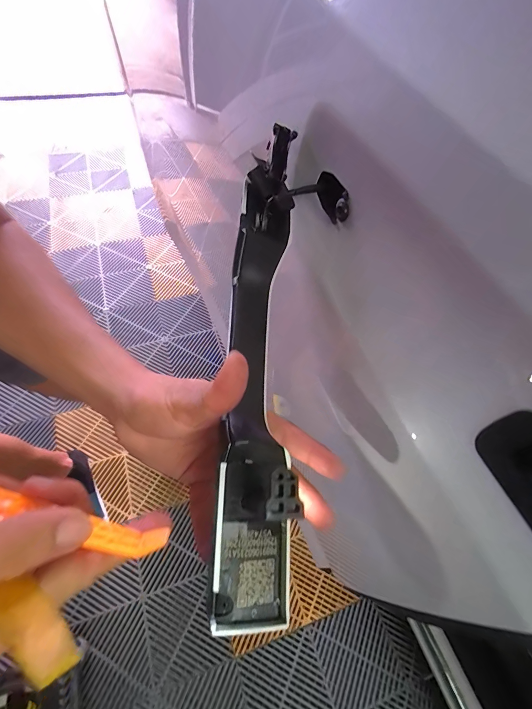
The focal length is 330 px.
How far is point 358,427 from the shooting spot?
0.850 feet

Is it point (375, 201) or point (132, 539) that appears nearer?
point (132, 539)

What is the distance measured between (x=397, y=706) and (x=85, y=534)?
108.6 cm

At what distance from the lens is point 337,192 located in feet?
0.741

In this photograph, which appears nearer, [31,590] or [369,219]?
[31,590]

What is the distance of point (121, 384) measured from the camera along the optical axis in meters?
0.240

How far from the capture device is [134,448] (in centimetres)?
25.1

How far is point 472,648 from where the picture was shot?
0.619m

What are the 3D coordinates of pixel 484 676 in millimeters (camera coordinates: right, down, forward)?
(401, 591, 601)

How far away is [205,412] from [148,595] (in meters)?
0.954

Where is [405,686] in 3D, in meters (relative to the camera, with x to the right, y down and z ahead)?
(0.347, 0.828, 0.816)

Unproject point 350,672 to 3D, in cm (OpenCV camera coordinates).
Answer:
(21.3, 80.3, 82.8)

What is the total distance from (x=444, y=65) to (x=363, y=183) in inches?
2.39

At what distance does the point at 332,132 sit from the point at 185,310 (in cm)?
118.4

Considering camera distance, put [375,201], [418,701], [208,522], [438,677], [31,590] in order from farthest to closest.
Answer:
[418,701]
[438,677]
[208,522]
[375,201]
[31,590]

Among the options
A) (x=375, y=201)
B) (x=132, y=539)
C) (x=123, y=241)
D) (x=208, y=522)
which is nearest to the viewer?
(x=132, y=539)

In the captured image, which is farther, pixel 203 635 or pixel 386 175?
pixel 203 635

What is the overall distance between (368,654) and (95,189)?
216.9 centimetres

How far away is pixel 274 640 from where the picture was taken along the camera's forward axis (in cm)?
84.5

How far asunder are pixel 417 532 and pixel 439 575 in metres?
0.027

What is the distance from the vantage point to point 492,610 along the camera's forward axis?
0.182 meters

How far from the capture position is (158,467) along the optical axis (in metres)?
0.254

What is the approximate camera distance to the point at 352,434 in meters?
0.269
